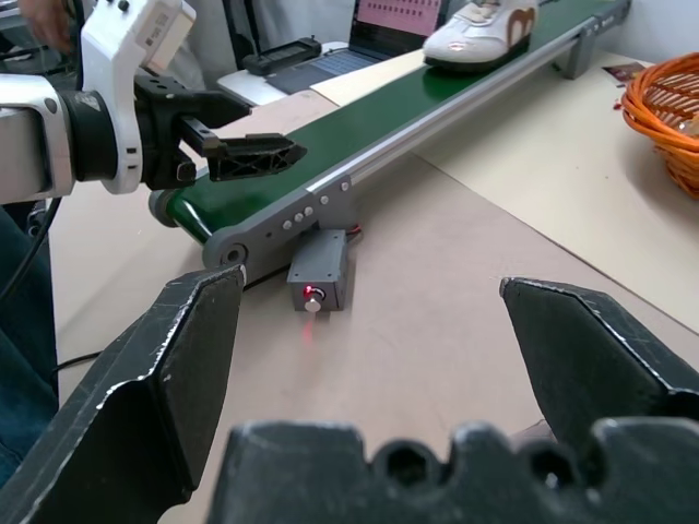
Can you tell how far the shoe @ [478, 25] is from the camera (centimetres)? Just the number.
45.3

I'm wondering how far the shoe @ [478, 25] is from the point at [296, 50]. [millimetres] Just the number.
702

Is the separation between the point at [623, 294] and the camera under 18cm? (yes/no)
No.

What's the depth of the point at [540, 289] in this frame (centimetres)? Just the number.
8.8

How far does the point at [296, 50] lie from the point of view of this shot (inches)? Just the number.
41.3

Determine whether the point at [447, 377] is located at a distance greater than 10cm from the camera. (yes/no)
Yes.

